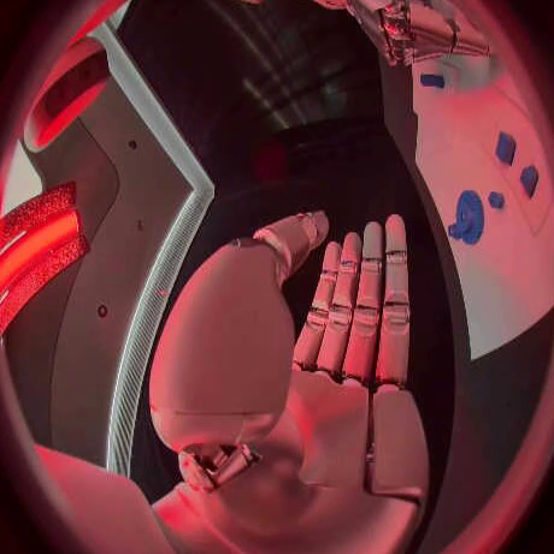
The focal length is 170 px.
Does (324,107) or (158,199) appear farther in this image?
(158,199)

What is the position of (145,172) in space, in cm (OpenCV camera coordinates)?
(-125.9, -78.7, 113.0)

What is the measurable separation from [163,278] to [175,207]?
584 mm

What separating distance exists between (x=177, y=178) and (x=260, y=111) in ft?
3.341

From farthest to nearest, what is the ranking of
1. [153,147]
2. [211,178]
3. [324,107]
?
[211,178] > [153,147] > [324,107]

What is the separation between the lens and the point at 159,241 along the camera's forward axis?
1301mm

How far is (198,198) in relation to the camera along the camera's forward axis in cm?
155.5

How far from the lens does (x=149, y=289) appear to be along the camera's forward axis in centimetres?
122.1

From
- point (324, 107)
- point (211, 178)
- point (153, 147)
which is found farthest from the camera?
point (211, 178)

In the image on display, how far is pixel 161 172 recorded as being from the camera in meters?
1.272

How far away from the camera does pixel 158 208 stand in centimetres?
127.4

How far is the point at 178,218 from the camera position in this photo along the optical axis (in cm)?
143.2

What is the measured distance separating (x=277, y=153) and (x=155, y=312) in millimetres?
1560

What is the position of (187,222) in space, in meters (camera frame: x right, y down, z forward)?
(-0.910, -0.441, 1.469)

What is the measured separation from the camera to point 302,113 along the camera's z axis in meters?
0.920

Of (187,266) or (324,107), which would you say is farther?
(187,266)

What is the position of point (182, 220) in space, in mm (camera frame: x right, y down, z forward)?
(-949, -446, 1438)

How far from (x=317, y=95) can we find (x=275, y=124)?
384mm

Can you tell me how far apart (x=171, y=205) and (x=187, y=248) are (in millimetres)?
399

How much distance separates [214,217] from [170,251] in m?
0.506

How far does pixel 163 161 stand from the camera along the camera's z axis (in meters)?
1.268

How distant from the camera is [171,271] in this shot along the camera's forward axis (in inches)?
53.35

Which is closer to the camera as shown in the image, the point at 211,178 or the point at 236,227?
the point at 236,227
